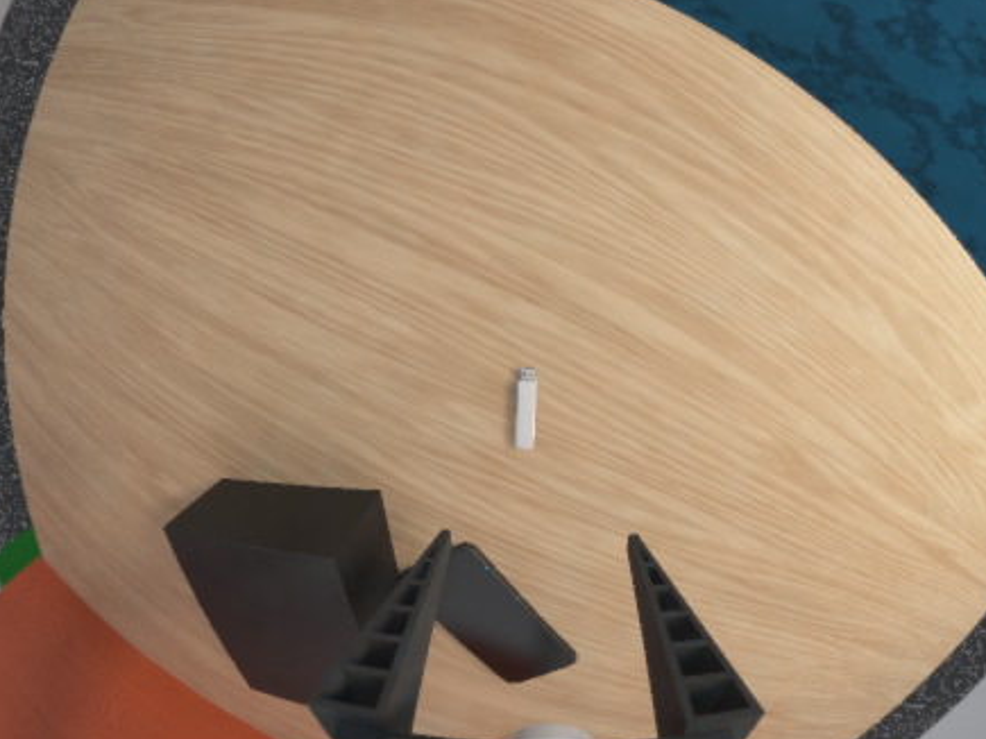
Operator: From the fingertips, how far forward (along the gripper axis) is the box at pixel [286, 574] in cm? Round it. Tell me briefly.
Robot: 3 centimeters forward.
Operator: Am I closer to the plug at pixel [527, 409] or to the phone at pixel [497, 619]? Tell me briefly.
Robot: Looks like the plug.
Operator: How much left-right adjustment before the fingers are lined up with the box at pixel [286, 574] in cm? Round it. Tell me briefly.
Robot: 15 centimeters left, roughly.
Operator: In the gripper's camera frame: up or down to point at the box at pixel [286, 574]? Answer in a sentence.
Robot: Go down to aim at the box at pixel [286, 574].
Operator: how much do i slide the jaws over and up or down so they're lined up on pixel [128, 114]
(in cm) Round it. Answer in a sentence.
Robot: Shift 34 centimeters left and 26 centimeters up.
